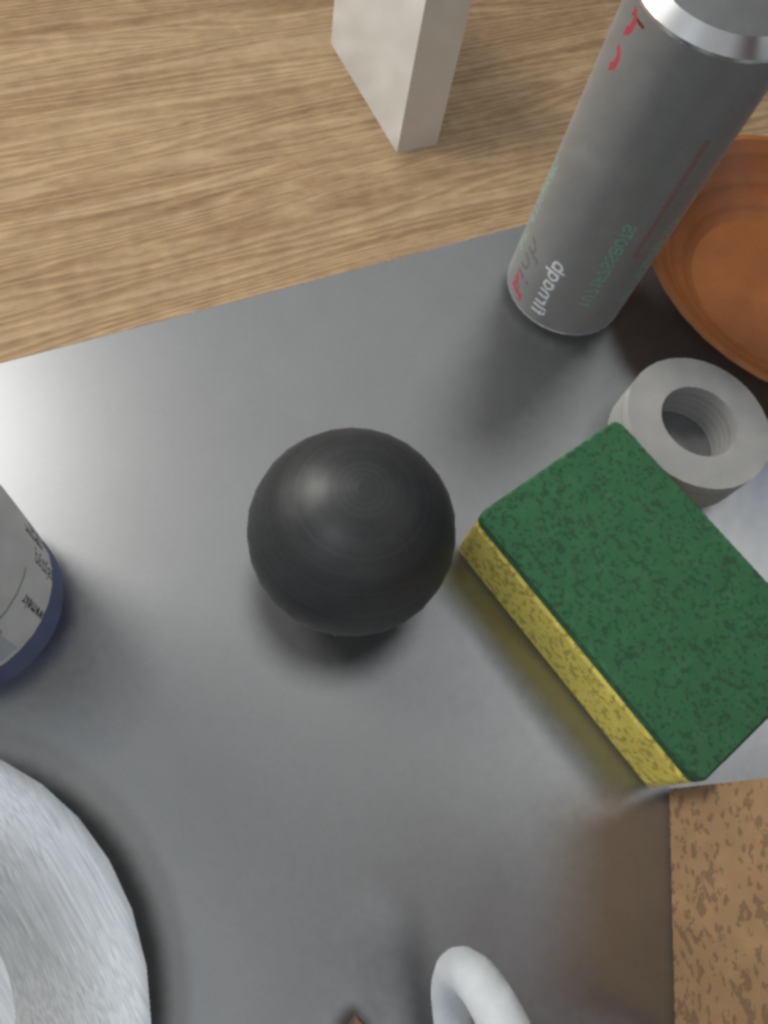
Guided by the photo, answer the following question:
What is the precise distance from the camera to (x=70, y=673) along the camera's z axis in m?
0.24

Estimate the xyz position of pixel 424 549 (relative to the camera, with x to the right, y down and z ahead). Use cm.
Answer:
(1.2, 1.1, 21.2)

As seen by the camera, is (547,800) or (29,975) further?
(547,800)

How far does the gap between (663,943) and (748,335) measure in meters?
0.25

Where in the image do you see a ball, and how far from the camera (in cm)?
(351,532), 20.4 cm

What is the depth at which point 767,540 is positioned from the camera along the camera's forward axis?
0.30 metres

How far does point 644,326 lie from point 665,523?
12.0 cm

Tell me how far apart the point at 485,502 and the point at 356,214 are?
1414mm

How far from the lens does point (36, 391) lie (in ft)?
0.91

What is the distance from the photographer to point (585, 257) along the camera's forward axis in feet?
0.92

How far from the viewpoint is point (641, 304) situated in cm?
33.9

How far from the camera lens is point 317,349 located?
0.30 meters

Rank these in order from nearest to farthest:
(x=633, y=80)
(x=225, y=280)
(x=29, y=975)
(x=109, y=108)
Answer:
1. (x=29, y=975)
2. (x=633, y=80)
3. (x=225, y=280)
4. (x=109, y=108)

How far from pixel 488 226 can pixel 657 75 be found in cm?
146.7

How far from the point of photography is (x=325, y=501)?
0.21 meters

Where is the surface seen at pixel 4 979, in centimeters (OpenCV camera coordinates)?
(-10.4, 12.8, 20.1)

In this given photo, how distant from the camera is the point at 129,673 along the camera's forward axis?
24.2cm

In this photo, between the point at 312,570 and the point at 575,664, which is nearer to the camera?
the point at 312,570

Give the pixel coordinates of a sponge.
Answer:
(633, 604)
